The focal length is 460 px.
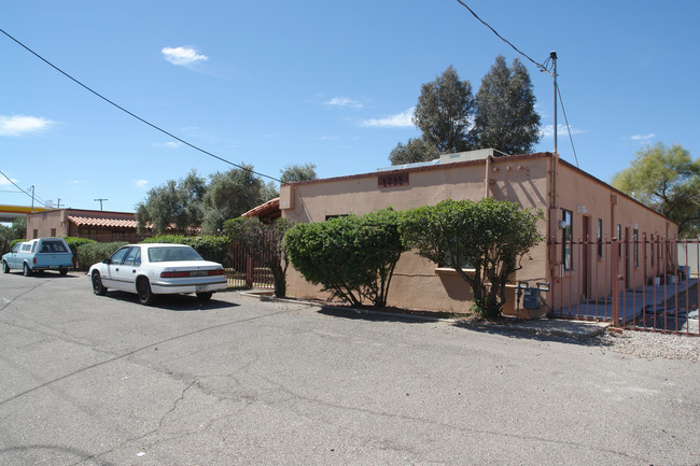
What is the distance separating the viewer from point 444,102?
30.2 m

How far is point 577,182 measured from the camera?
11750 mm

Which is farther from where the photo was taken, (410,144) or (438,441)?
(410,144)

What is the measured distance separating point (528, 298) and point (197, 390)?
6840 mm

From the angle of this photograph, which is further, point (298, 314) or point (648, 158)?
point (648, 158)

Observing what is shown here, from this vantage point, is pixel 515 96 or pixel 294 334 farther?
pixel 515 96

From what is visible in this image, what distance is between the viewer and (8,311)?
10461mm

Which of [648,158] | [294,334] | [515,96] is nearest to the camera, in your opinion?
[294,334]

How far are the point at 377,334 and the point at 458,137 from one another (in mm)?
23786

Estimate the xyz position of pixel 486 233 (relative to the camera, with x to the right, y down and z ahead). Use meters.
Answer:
(2.60, 0.00, 8.82)

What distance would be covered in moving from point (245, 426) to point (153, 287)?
7.80 m

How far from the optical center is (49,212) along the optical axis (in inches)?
1260

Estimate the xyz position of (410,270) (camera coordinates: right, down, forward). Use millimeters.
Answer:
(1575, 976, 11984)

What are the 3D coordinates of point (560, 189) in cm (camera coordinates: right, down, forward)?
(482, -99, 1059)

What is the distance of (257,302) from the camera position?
12.5m

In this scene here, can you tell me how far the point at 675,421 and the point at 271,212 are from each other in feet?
55.2

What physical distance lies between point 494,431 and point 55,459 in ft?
12.0

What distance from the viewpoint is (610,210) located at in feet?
47.9

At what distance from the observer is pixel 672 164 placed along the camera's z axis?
32938 mm

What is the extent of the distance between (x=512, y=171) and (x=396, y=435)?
7928 millimetres

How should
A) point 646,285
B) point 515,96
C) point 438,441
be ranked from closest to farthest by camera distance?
point 438,441
point 646,285
point 515,96

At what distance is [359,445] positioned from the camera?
12.7 feet

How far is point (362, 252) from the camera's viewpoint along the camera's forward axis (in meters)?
10.4
